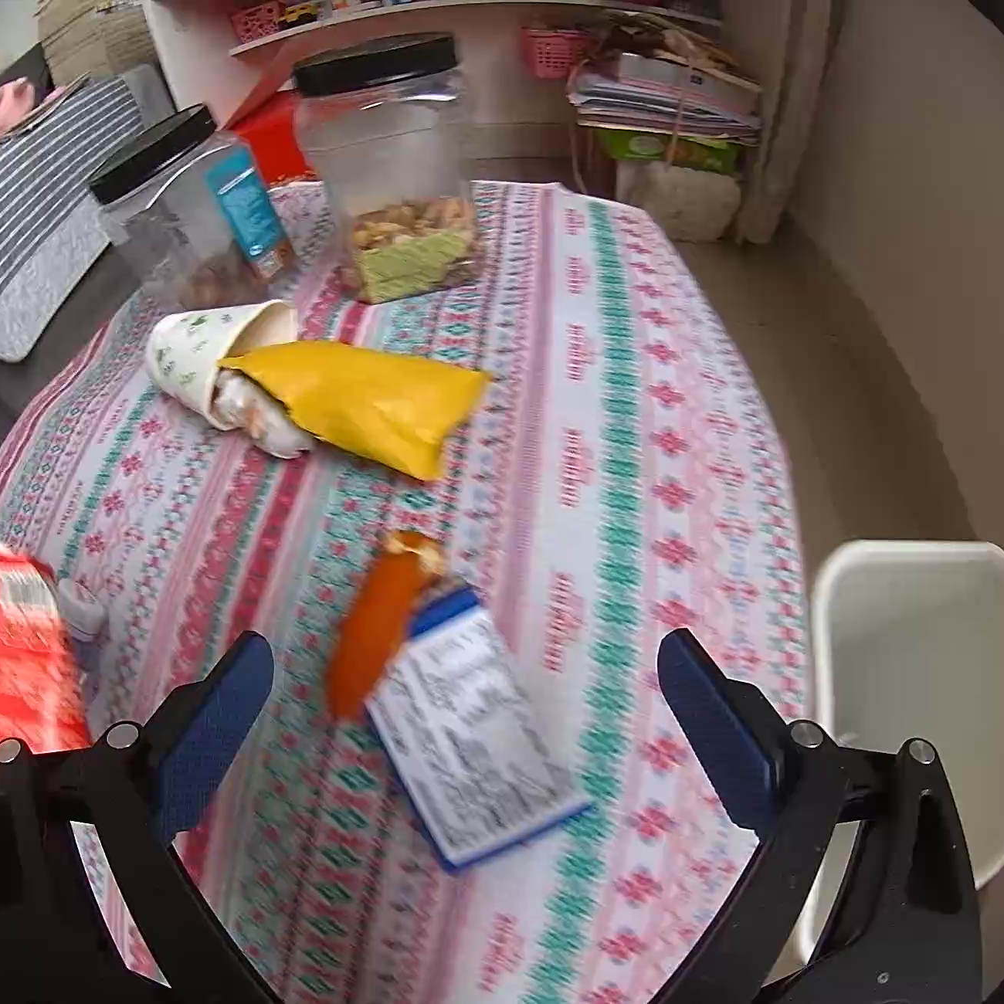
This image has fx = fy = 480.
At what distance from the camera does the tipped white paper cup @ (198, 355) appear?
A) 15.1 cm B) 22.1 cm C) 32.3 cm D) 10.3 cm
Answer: B
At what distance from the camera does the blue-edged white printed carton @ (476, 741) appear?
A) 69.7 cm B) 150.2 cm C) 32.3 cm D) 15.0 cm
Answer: D
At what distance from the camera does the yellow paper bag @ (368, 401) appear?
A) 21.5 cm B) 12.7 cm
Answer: A
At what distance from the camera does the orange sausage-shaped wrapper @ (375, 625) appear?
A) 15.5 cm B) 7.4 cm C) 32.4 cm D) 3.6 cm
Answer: A
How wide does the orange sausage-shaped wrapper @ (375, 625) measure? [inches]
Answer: 0.9 in
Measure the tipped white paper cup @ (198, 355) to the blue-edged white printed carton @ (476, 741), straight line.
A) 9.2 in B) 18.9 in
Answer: A
